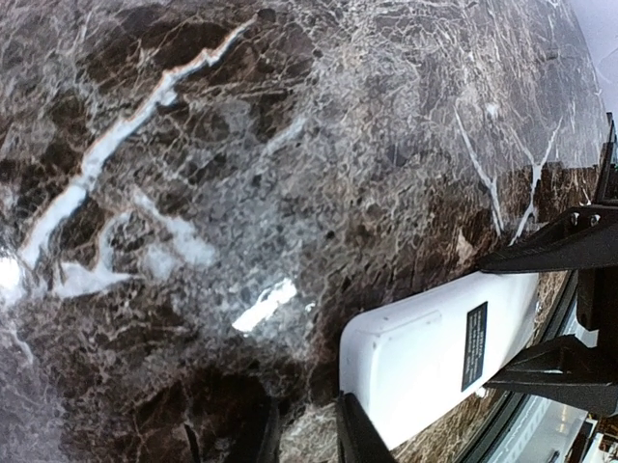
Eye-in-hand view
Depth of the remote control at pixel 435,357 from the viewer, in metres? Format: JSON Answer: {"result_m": 0.103}
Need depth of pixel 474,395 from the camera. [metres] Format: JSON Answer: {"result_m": 0.157}
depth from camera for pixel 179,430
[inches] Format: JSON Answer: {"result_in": 3.2}
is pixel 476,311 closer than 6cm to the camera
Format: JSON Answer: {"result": false}
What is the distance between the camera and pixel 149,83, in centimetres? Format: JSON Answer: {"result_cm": 7.4}
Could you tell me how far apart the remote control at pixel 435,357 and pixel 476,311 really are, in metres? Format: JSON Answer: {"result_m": 0.029}
